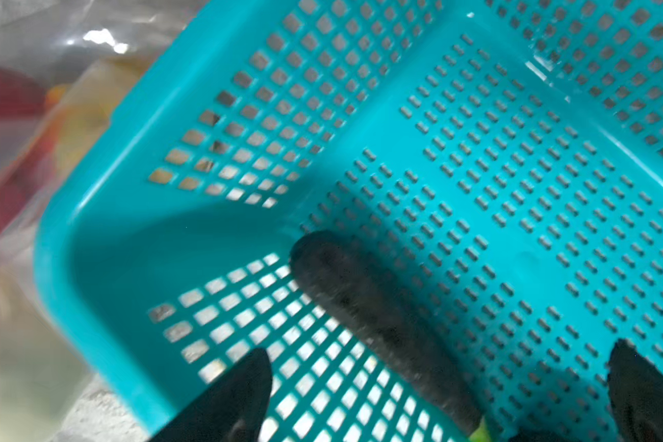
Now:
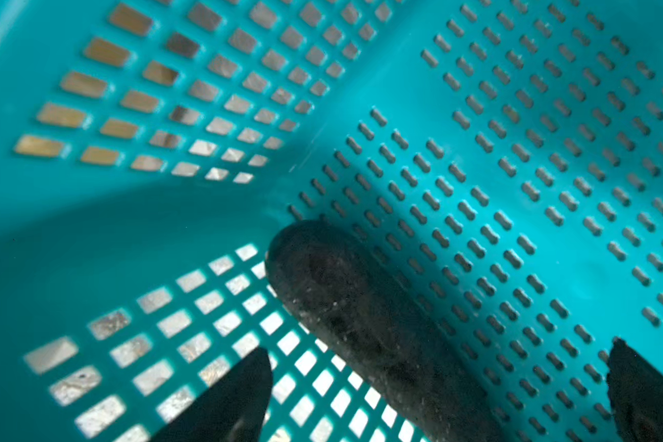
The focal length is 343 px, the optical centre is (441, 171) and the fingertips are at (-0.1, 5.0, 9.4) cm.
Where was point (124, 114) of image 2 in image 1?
[209, 155]
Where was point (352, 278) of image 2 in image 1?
[355, 269]
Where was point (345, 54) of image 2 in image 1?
[345, 112]
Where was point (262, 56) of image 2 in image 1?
[293, 116]
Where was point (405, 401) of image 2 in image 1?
[395, 356]
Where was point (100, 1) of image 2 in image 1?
[214, 90]
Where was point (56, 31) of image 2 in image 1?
[189, 107]
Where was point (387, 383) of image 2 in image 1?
[382, 343]
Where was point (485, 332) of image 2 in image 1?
[454, 312]
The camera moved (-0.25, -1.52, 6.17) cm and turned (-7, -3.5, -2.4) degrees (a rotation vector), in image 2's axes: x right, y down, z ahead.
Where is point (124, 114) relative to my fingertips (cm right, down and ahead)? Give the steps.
In image 1: (209, 155)
Lens distortion: small
Without the rotation = (209, 155) rotated by (7, 3.5, 2.4) degrees = (237, 105)
Shift in x = 237 - 124 = 113 px
Pixels from centre = 237 - 441 = -204 px
Depth = (focal length × move right - pixels from centre × move ahead) / shift = (343 × (-0.25) - (-204) × 6.17) / 113 = (-85.75 - (-1258.68)) / 113 = 1172.93 / 113 = 10.4 cm
Right of the camera = (x - centre x) × depth / focal length = (124 - 441) × 10.4 / 343 = -9.6 cm
Down from the camera = (y - centre y) × depth / focal length = (114 - 171) × 10.4 / 343 = -1.7 cm
From the fingertips = (right, down, depth) - fingertips = (-9.6, -1.7, 10.4) - (-0.1, 5.0, 9.4) = (-9.5, -6.7, 1.0) cm
If I closed now, would that point be between the fingertips? no
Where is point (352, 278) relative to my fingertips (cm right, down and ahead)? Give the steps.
In image 1: (355, 269)
Lens distortion: small
Without the rotation = (355, 269) rotated by (7, 3.5, 2.4) degrees = (376, 221)
Shift in y = 221 - 278 = -57 px
Pixels from centre = 221 - 171 = 50 px
Depth = (focal length × move down - pixels from centre × move ahead) / shift = (343 × (-1.52) - 50 × 6.17) / (-57) = (-521.36 - 308.5) / (-57) = -829.86 / (-57) = 14.6 cm
Right of the camera ≈ -3.8 cm
Down from the camera ≈ 4.2 cm
From the fingertips = (right, down, depth) - fingertips = (-3.8, 4.2, 14.6) - (-0.1, 5.0, 9.4) = (-3.7, -0.8, 5.2) cm
If I closed now, would that point be between the fingertips? no
